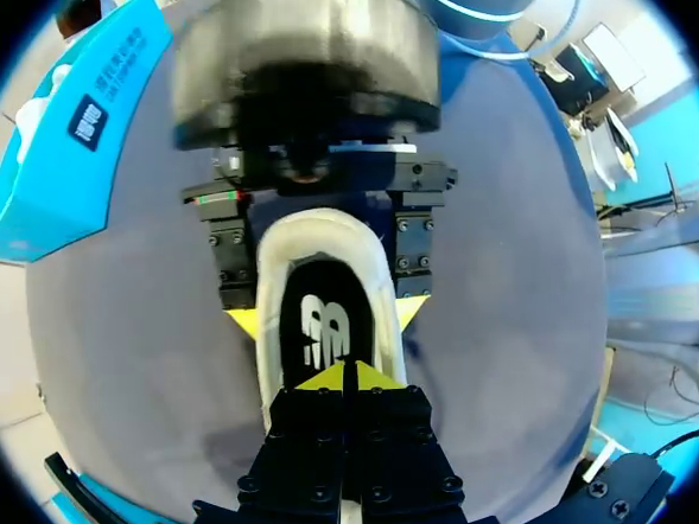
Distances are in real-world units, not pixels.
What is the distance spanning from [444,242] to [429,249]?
0.087 metres

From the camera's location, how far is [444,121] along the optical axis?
0.219 m

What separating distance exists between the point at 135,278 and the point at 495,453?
0.422 metres

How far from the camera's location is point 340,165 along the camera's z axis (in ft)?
0.323

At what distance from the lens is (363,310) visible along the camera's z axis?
0.152 m

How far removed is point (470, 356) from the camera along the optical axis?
0.195 meters

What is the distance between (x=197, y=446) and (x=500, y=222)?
372 millimetres

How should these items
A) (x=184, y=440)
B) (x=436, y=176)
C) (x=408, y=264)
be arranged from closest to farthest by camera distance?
(x=436, y=176)
(x=408, y=264)
(x=184, y=440)

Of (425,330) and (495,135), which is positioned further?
(495,135)

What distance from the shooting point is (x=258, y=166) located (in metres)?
0.102

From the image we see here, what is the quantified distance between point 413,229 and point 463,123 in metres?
0.190

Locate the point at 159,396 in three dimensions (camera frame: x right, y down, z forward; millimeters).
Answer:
(-184, 129, 164)

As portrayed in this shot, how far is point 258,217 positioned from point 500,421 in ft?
1.018

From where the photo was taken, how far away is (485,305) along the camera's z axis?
201 mm

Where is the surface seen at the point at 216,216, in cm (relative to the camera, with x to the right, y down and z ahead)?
(-6.5, -2.3, 11.0)

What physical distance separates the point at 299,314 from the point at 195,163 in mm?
178

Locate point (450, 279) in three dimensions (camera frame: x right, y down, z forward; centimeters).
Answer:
(8.5, 1.4, 20.0)

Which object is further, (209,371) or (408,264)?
(209,371)

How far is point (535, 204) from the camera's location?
0.720 ft

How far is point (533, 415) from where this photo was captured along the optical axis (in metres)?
0.194

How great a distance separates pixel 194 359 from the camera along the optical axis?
17.4 cm

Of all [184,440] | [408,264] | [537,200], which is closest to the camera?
[408,264]

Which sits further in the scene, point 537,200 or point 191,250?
point 537,200
